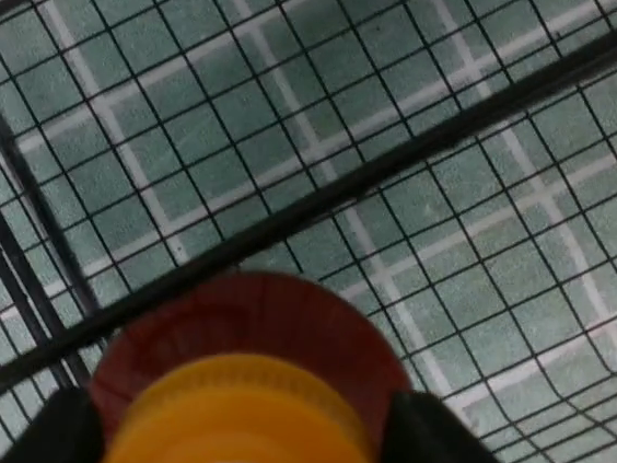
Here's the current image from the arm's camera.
[request] Estimate the true distance between the spot at 551,228 and the spot at 176,436. Round it. Use a full sentence.
[reply] distance from the spot at 551,228 to the spot at 176,436 is roughly 8 inches
[request] does the spot at 551,228 exceed 5.3 inches in distance from the camera
[reply] Yes
[request] How far from the camera would you say the spot at 554,27 is? Round it. Tell me briefly.
[reply] The depth at the spot at 554,27 is 11 inches.
[request] Next, the distance between the spot at 22,134 and the spot at 178,409. Round it. Reply in plain English.
[reply] Straight-line distance, the spot at 22,134 to the spot at 178,409: 8 inches.
[request] how far away is the spot at 13,55 from the camera in this shot
Round it. Tell me briefly.
[reply] The spot at 13,55 sits 11 inches from the camera.
[request] Give me the depth of the spot at 178,409. Round it. Use a full sentence.
[reply] From the look of it, the spot at 178,409 is 3 inches from the camera.
